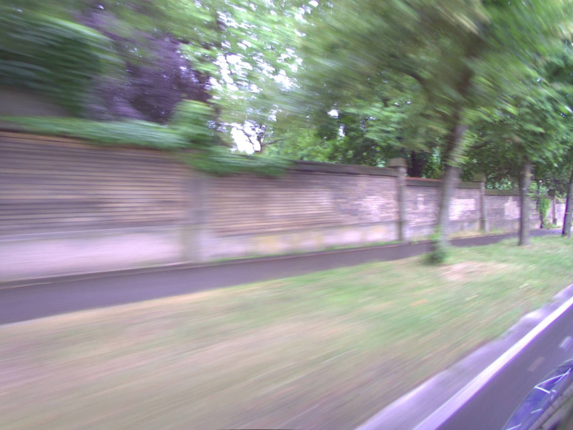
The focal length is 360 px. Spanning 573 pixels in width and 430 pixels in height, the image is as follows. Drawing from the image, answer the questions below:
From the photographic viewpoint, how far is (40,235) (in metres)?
5.62

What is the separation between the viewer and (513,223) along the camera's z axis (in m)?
23.7

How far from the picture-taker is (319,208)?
10.6 meters

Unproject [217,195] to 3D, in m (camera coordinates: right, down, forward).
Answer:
(-1.59, -0.43, 8.07)

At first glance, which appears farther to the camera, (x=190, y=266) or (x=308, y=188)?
(x=308, y=188)

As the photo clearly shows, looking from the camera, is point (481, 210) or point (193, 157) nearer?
point (193, 157)

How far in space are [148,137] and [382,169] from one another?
28.4 ft

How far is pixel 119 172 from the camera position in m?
6.51

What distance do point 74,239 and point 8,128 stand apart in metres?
1.95

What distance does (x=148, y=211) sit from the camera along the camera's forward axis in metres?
6.93

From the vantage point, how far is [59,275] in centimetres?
586

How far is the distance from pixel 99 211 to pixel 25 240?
123cm

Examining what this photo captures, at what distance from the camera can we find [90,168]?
6124 millimetres

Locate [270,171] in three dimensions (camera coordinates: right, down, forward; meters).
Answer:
(-0.42, -1.05, 8.91)

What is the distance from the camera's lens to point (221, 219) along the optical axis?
8189 mm

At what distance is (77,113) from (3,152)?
1.44 meters

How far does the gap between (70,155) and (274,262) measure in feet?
15.3

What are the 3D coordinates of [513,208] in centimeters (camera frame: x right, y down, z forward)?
(1438, -41, 2376)

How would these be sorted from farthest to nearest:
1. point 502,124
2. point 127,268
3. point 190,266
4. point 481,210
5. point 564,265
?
1. point 481,210
2. point 502,124
3. point 564,265
4. point 190,266
5. point 127,268

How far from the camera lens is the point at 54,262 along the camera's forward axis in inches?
227

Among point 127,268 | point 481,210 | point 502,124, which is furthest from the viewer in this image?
point 481,210

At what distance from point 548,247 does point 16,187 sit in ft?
49.3

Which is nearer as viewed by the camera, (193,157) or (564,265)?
(193,157)
